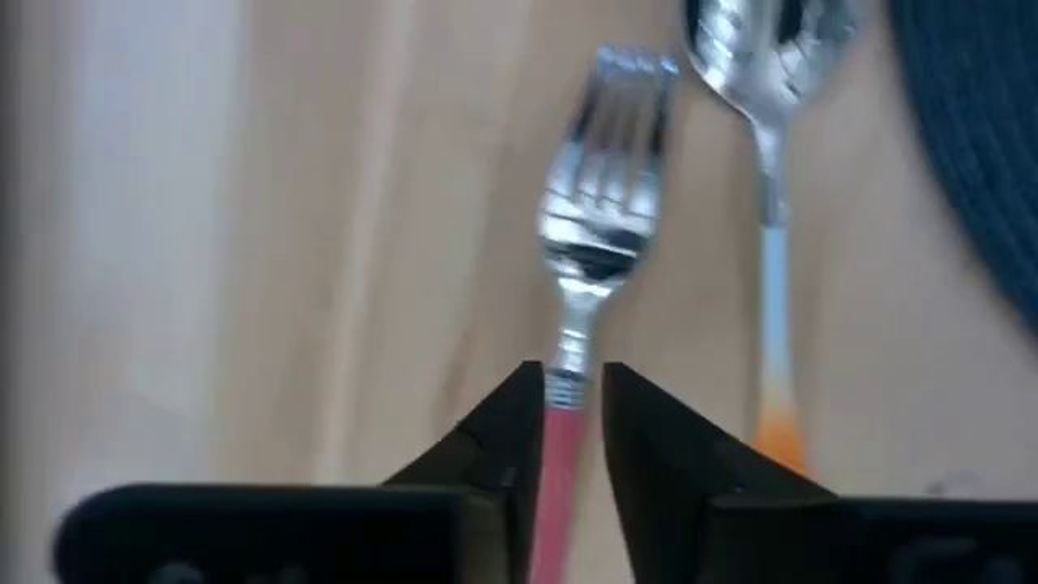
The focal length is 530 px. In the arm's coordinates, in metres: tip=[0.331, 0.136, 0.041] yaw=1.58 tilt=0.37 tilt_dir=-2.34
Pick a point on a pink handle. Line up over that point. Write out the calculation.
Pink handle: pixel (563, 420)
Going straight down, the gripper lands at: (603, 343)
Gap right in the picture ≈ -0.011 m
Gap up in the picture ≈ -0.023 m
Picture right, in the arm's axes = (cos(yaw), sin(yaw)) = (cos(1.58), sin(1.58)) = (-0.009, 1.000)
Picture up, in the arm's axes = (-sin(yaw), cos(yaw)) = (-1.000, -0.009)
Move = gap right * picture right + gap up * picture up = -0.011 * (-0.009, 1.000) + (-0.023) * (-1.000, -0.009) = (0.023, -0.011) m
New position = tip + move = (0.331, 0.136) + (0.023, -0.011) = (0.354, 0.125) m
Length of the move = sqrt(0.023^2 + (-0.011)^2) = 0.025 m
Lined up before the move (within 0.02 m)? 0.025 >= 0.02, so no
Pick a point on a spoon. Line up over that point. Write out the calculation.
Spoon: pixel (766, 70)
Going straight down, the gripper lands at: (603, 343)
Gap right in the picture ≈ 0.043 m
Gap up in the picture ≈ 0.076 m
Picture right, in the arm's axes = (cos(yaw), sin(yaw)) = (cos(1.58), sin(1.58)) = (-0.009, 1.000)
Picture up, in the arm's axes = (-sin(yaw), cos(yaw)) = (-1.000, -0.009)
Move = gap right * picture right + gap up * picture up = 0.043 * (-0.009, 1.000) + 0.076 * (-1.000, -0.009) = (-0.076, 0.042) m
New position = tip + move = (0.331, 0.136) + (-0.076, 0.042) = (0.255, 0.178) m
Length of the move = sqrt((-0.076)^2 + 0.042^2) = 0.087 m
Lined up before the move (within 0.02 m)? 0.087 >= 0.02, so no
